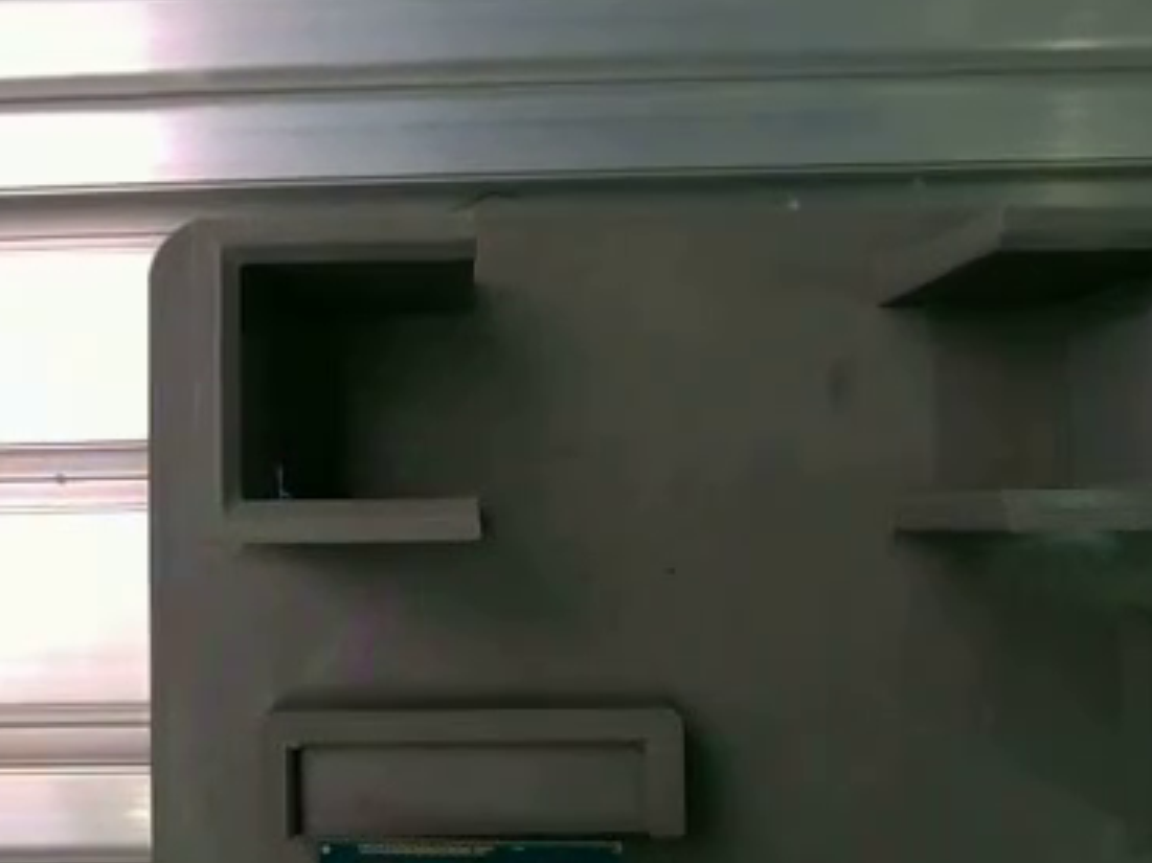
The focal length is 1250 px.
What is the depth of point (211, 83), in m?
0.196
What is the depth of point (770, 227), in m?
0.184
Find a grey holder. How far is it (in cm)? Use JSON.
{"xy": [1106, 340], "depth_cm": 16.7}
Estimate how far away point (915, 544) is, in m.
0.180
